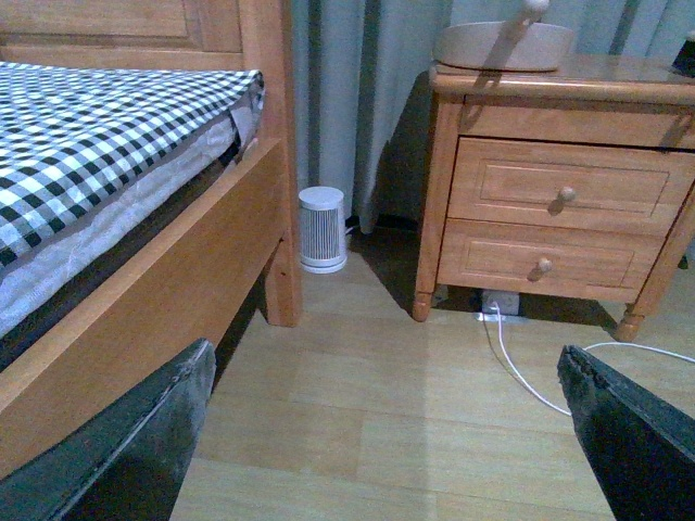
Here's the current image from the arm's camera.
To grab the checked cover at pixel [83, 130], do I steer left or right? left
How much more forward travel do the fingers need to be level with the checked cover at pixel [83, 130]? roughly 10.2 inches
